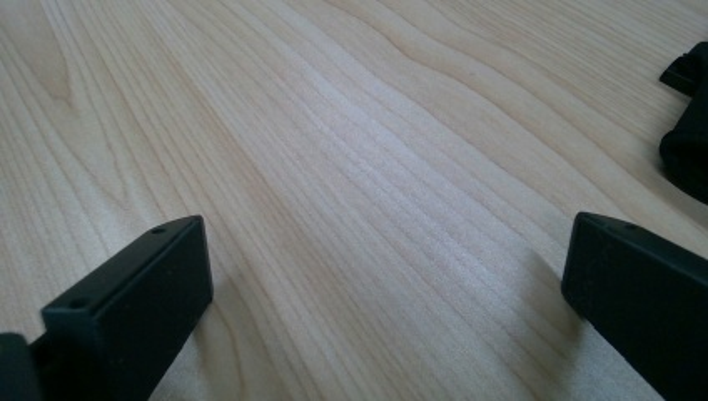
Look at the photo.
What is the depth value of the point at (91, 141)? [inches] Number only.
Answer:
4.6
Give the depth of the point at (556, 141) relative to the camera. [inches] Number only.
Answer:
4.7
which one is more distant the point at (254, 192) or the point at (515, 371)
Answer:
point at (254, 192)
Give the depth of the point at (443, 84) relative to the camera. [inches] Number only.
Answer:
5.1
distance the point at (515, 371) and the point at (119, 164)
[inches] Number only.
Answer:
5.0
